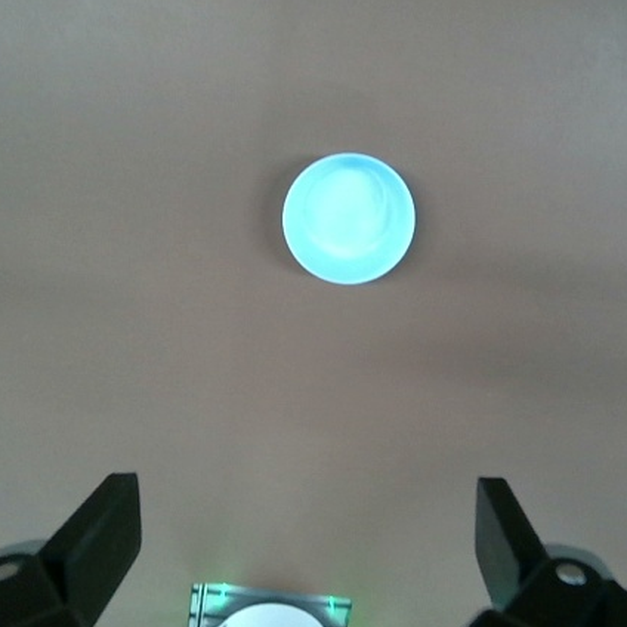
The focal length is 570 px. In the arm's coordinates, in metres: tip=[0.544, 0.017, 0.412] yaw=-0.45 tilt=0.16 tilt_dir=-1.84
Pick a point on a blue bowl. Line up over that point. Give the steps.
Blue bowl: pixel (348, 216)
Spot straight below the gripper: (323, 228)
Error right in the picture: about 0.024 m
Error up in the picture: about 0.012 m
Picture right, in the arm's axes = (cos(yaw), sin(yaw)) = (cos(-0.45), sin(-0.45)) = (0.900, -0.435)
Picture up, in the arm's axes = (-sin(yaw), cos(yaw)) = (0.435, 0.900)
Move = error right * picture right + error up * picture up = 0.024 * (0.900, -0.435) + 0.012 * (0.435, 0.900) = (0.027, 0.000) m
New position = tip + move = (0.544, 0.017) + (0.027, 0.000) = (0.571, 0.017) m
Length of the move = sqrt(0.027^2 + 0.000^2) = 0.027 m
Already lined up (within 0.02 m)? 0.027 >= 0.02, so no
